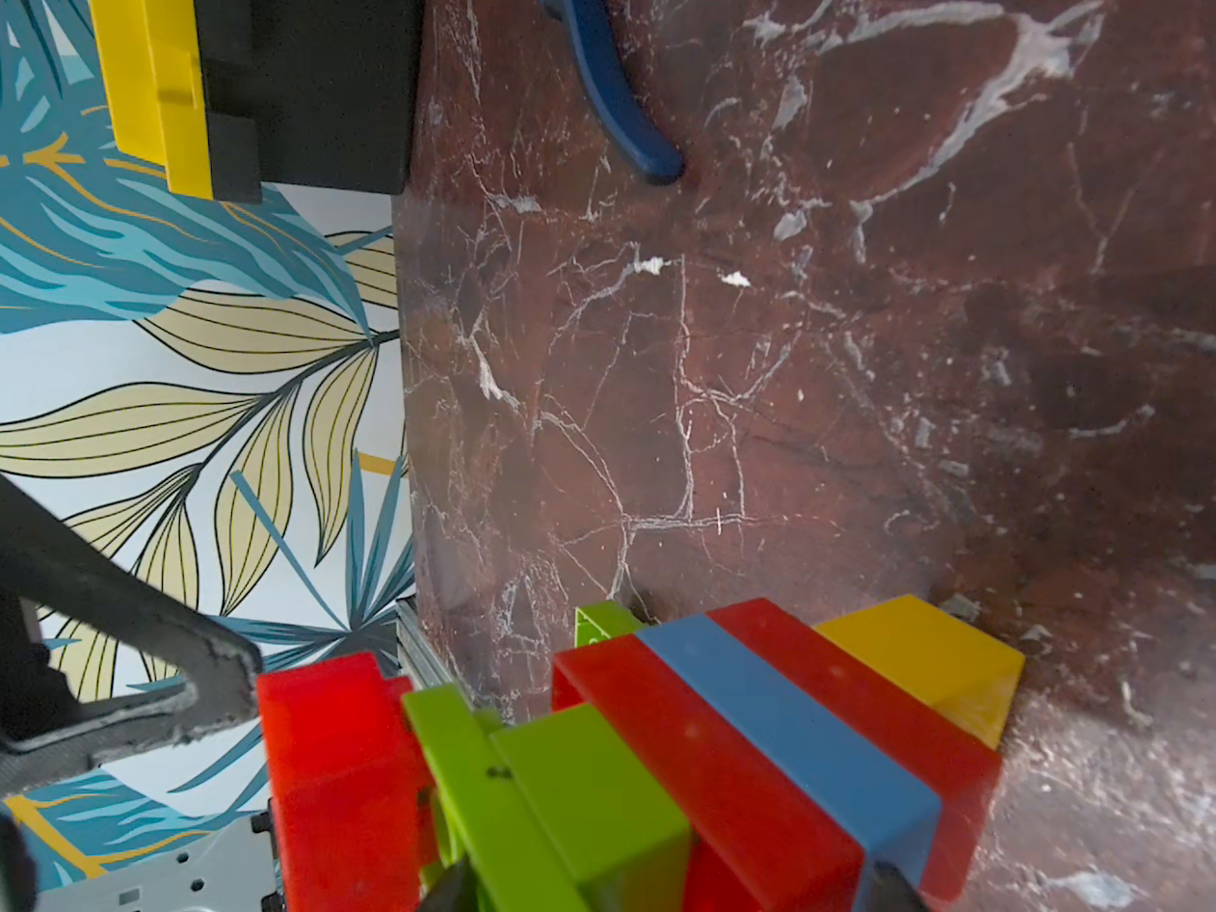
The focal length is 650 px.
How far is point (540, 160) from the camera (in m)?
0.327
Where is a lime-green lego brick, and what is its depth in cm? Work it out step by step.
Position in the image: (617, 829)
Opposite edges: (566, 865), (674, 801)
Apparent size = √((674 - 566)² + (865 - 801)²) = 126 px
Real size ≈ 1.8 cm
Depth = focal length × real size / apparent size = 650 × 1.8 / 126 = 9.3 cm
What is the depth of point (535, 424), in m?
0.370
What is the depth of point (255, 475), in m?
0.628
